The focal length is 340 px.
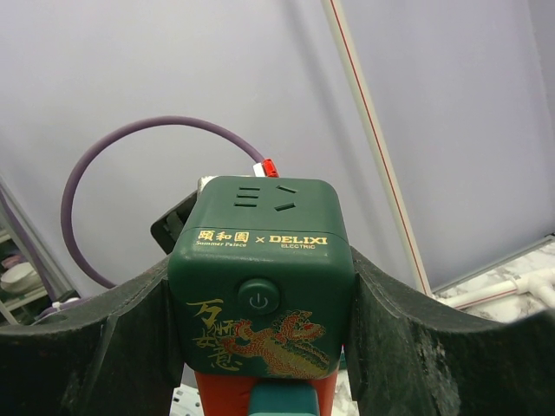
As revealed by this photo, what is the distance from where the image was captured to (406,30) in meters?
0.620

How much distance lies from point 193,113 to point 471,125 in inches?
21.65

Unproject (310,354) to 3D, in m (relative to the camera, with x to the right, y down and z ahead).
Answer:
(0.010, 0.048, 0.112)

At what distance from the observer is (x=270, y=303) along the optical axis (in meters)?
0.101

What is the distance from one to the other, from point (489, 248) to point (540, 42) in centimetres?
43.2

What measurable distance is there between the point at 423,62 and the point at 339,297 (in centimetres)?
67.0

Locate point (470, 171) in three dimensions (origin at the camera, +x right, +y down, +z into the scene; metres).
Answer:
(0.404, -0.082, 0.716)

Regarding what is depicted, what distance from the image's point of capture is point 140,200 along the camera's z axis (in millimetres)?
637

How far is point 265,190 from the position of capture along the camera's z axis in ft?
0.429

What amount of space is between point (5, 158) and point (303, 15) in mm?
572

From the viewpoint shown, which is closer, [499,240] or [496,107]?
[496,107]

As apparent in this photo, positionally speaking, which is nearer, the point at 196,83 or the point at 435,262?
the point at 196,83

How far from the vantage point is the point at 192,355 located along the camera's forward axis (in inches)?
4.50

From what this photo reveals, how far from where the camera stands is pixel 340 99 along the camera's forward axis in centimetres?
63.8

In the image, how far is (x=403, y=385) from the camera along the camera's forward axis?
7.1 cm

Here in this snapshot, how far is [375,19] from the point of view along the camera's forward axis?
607 mm

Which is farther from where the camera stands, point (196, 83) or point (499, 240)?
point (499, 240)

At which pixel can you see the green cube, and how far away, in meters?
(260, 251), 0.100 meters
